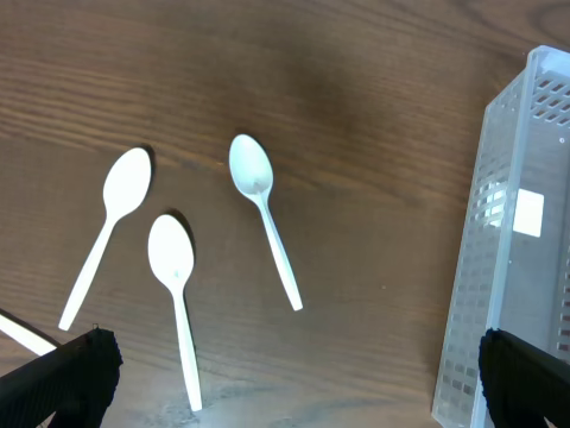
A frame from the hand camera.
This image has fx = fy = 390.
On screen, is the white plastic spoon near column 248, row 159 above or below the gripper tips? above
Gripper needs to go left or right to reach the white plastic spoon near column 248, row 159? left
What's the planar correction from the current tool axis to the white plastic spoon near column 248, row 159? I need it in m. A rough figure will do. left by 0.04, down by 0.04
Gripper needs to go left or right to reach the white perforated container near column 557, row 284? right
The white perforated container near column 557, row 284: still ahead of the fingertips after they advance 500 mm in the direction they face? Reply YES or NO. NO
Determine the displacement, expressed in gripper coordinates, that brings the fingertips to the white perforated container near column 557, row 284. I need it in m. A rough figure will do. right by 0.26, down by 0.16, forward by 0.24
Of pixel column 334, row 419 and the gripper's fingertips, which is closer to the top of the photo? the gripper's fingertips
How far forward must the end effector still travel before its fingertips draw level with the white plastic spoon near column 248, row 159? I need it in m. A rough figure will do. 0.28
